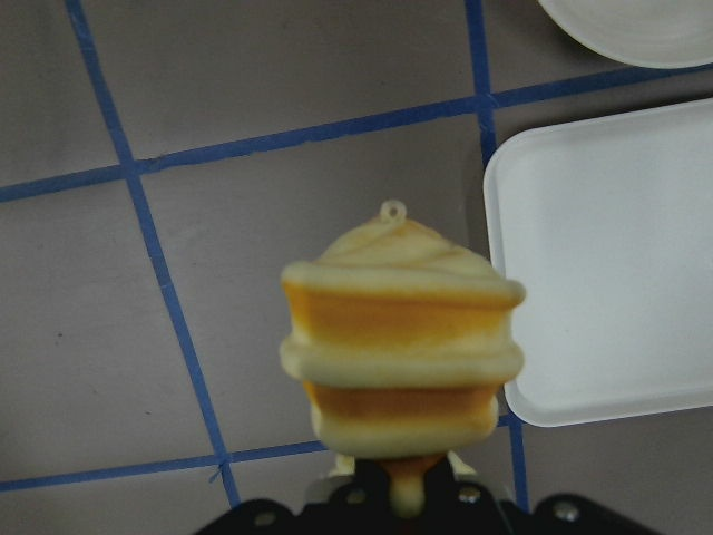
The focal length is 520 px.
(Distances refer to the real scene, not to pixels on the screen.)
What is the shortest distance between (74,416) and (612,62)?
46.5 centimetres

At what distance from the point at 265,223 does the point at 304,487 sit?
22.8 cm

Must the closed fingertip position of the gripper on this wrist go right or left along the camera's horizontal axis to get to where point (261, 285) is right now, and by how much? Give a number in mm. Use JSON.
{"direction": "left", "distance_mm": 82}

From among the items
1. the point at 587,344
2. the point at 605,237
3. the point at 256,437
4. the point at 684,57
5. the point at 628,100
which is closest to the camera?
the point at 684,57

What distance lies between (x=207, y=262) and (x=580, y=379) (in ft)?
0.942

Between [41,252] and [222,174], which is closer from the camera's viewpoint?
[222,174]

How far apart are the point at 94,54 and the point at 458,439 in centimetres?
32.8

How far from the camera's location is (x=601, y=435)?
405mm

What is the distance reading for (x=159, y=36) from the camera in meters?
0.318

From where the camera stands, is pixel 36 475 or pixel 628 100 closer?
pixel 628 100

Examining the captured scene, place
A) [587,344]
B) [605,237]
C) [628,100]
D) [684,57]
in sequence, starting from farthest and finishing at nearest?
[587,344] > [605,237] > [628,100] > [684,57]

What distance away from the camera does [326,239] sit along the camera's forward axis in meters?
0.358

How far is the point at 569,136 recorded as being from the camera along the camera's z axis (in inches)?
12.93

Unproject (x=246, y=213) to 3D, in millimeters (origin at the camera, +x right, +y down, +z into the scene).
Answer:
(-77, -37, 354)

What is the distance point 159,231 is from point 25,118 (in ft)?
0.361

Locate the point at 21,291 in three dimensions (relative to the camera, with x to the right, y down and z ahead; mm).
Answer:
(-247, 18, 379)

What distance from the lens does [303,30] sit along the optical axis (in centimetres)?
31.4

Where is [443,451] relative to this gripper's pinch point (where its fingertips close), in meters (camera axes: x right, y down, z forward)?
(0.009, -0.013, -0.036)

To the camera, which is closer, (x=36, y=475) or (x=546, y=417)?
(x=546, y=417)

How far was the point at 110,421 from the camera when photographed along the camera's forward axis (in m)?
0.416

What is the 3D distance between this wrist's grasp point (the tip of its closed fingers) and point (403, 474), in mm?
44

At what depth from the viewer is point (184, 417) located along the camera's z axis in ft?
1.352

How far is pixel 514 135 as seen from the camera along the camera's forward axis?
331 mm

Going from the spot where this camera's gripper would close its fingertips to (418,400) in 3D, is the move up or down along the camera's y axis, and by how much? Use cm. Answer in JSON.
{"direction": "up", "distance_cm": 2.9}

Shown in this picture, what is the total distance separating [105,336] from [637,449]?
1.385 feet

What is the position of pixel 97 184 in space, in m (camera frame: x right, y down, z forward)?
(-0.177, -0.056, 0.350)

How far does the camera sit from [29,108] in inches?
13.17
